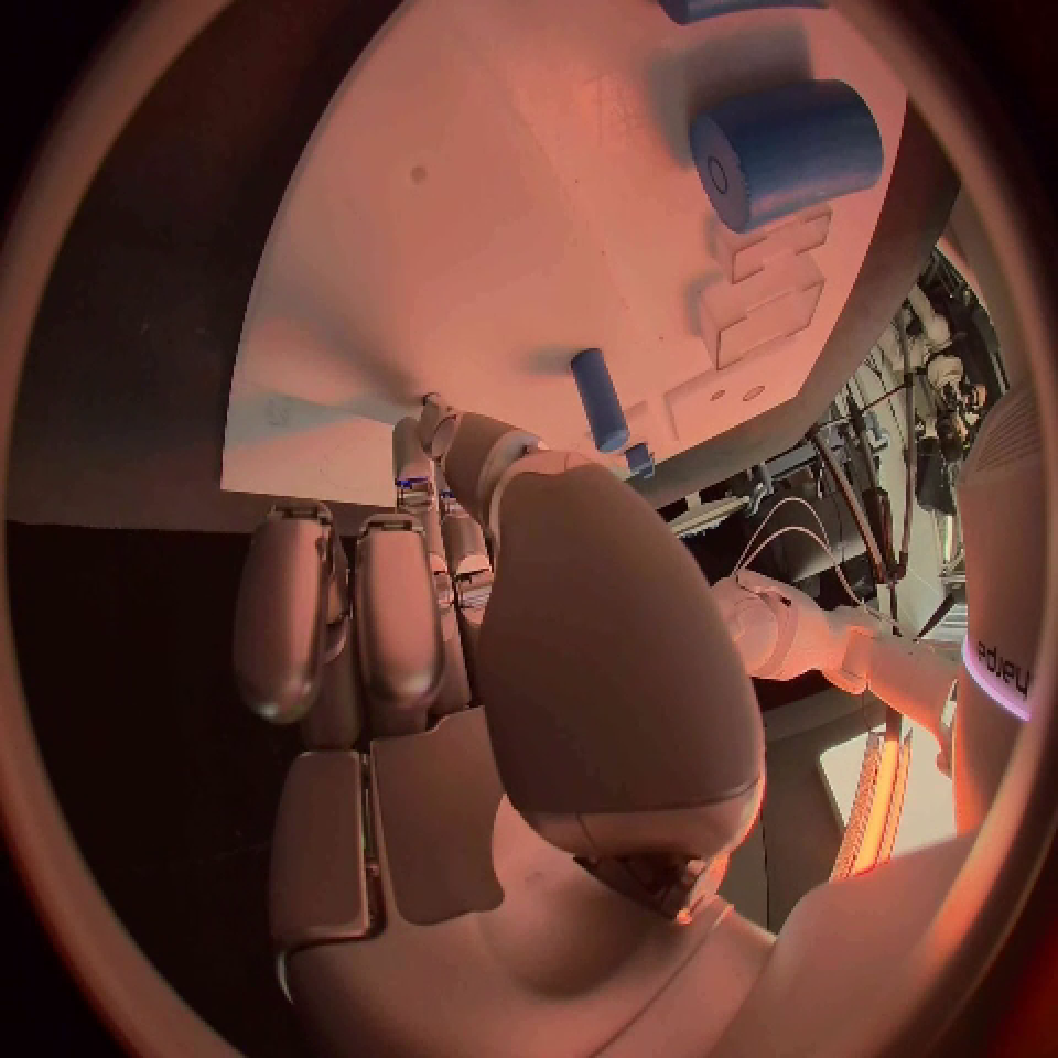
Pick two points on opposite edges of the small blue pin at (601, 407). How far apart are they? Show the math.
Actual size ≈ 4.1 cm
Edge pixels: (583, 352), (616, 450)
Size in pixels = sqrt((616 - 583)^2 + (450 - 352)^2) = 103 px
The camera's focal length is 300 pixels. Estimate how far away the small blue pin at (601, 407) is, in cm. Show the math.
Distance from the camera = focal length * actual size / size in pixels = 300 * 4.1 / 103 = 11.9 cm
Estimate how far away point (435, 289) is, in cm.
8.8
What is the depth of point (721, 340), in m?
0.117
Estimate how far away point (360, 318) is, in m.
0.086
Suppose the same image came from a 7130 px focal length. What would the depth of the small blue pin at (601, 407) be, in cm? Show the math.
Distance from the camera = focal length * actual size / size in pixels = 7130 * 4.1 / 103 = 283.8 cm
